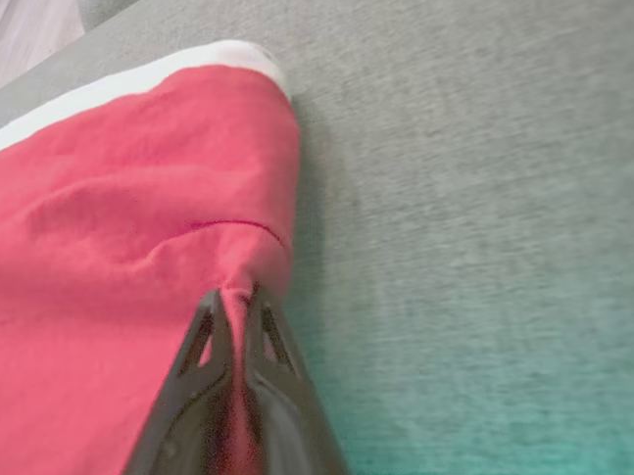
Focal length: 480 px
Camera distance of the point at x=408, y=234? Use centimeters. 11.8 cm
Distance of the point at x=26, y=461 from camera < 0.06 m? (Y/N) N
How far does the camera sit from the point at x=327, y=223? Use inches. 5.0 in
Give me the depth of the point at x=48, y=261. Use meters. 0.110 m
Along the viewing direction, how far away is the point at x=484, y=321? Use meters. 0.103 m
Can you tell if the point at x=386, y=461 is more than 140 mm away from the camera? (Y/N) N
